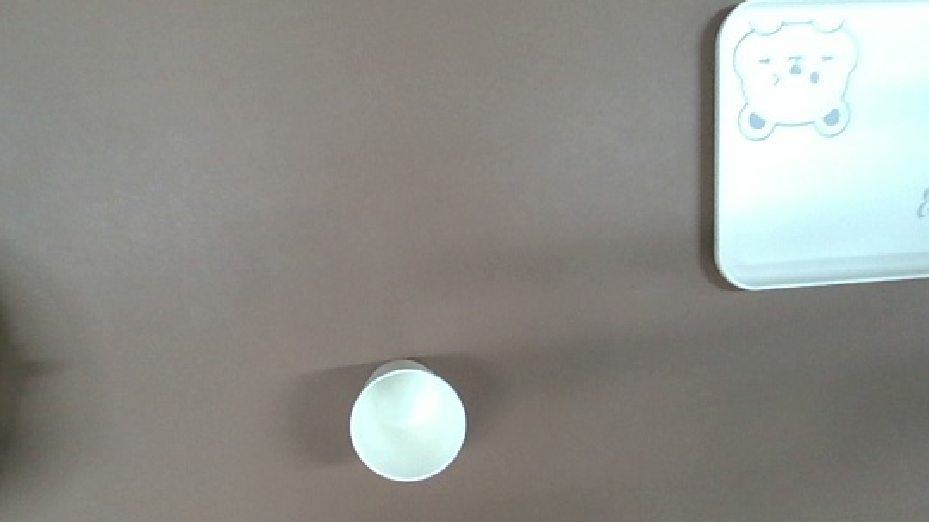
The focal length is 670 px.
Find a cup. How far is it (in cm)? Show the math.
Location: (407, 412)
Opposite edges: (360, 393), (454, 455)
Size in pixels = √((454 − 360)² + (455 − 393)²) = 113 px
Actual size ≈ 7.7 cm
Depth = focal length × actual size / size in pixels = 670 × 7.7 / 113 = 45.7 cm
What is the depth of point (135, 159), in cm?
48.3
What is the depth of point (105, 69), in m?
0.473
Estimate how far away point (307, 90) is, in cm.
48.7
